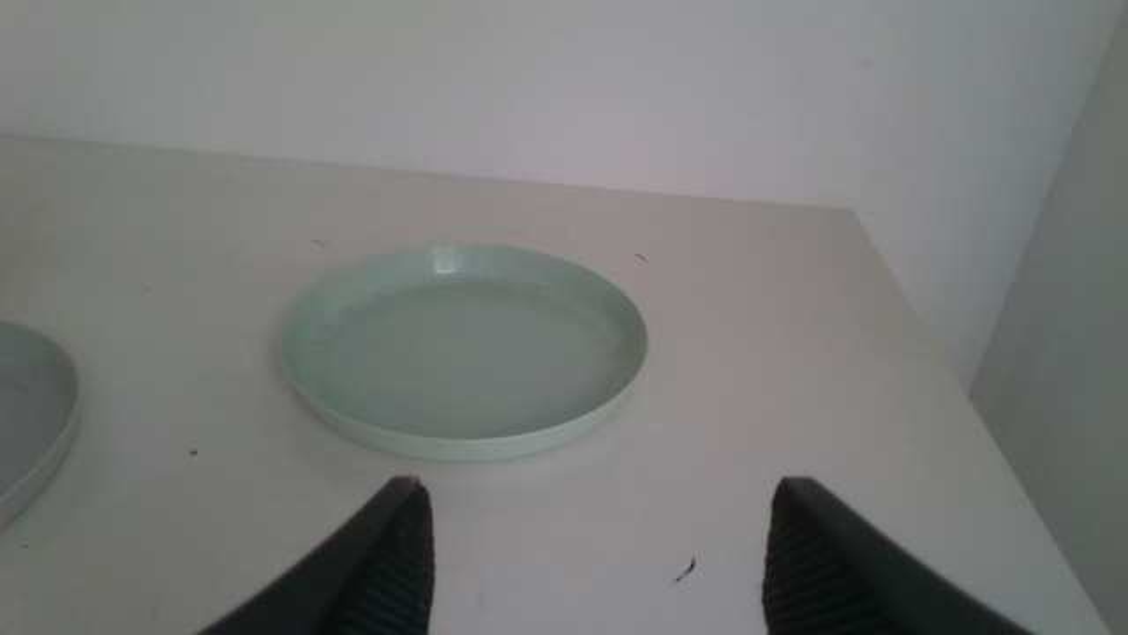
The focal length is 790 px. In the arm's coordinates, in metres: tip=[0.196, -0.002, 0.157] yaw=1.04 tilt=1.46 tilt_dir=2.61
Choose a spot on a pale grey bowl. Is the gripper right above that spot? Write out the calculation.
Pale grey bowl: at (32, 424)
Going straight down, the gripper lands: below the image
Error right in the image ≈ -0.234 m
Error up in the image ≈ 0.195 m
Image right, in the arm's axes = (cos(yaw), sin(yaw)) = (cos(1.04), sin(1.04)) = (0.506, 0.862)
Image up, in the arm's axes = (-sin(yaw), cos(yaw)) = (-0.862, 0.506)
Move = error right × image right + error up × image up = -0.234 × (0.506, 0.862) + 0.195 × (-0.862, 0.506) = (-0.286, -0.103) m
Target = tip + move = (0.196, -0.002) + (-0.286, -0.103) = (-0.090, -0.105) m
Length of the move = √((-0.286)² + (-0.103)²) = 0.304 m
Lined up (within 0.02 m)? 0.304 ≥ 0.02, so no
